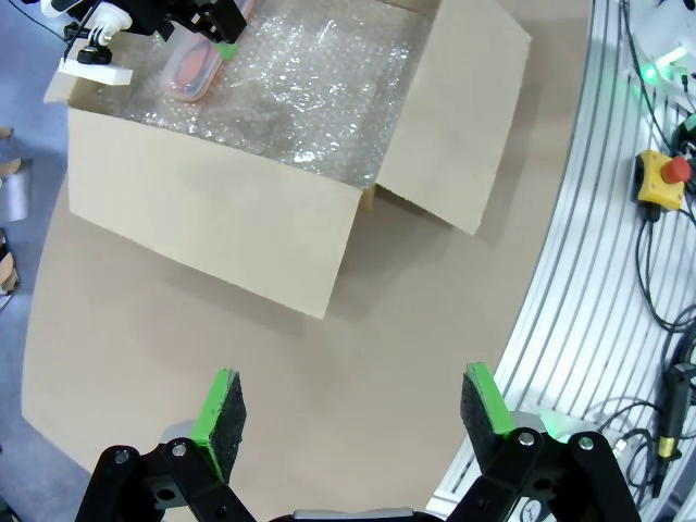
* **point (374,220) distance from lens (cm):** 40.6
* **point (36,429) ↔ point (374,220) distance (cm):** 60.2
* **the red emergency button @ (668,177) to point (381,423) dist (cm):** 55.2
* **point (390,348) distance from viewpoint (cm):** 40.3
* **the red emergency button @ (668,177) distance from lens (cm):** 45.1
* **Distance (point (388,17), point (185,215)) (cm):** 32.1
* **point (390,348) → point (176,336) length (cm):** 24.3
